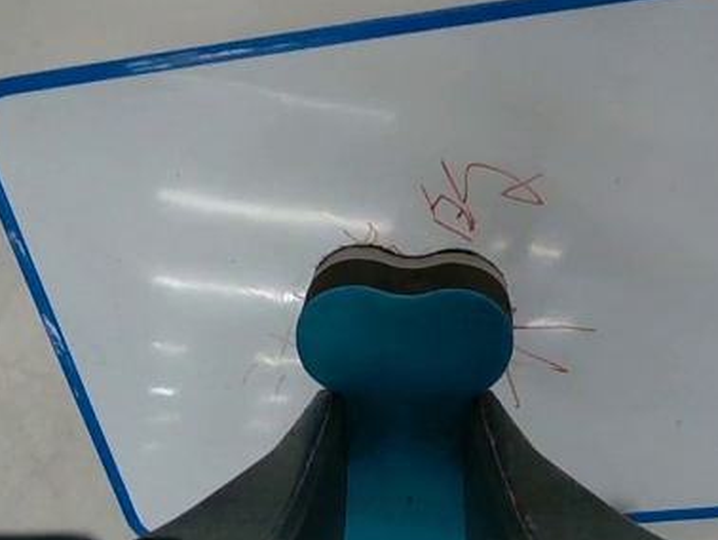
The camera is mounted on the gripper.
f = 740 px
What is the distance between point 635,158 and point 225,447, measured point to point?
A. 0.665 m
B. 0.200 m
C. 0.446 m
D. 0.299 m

B. 0.200 m

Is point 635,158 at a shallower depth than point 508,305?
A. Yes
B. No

B. No

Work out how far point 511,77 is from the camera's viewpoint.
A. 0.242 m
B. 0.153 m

A. 0.242 m

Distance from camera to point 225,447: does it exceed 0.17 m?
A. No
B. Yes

B. Yes

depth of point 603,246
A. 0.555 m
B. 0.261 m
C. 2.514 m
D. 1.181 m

B. 0.261 m

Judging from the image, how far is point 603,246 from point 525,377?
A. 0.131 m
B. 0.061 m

B. 0.061 m

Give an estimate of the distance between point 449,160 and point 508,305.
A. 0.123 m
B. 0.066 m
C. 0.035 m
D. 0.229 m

A. 0.123 m

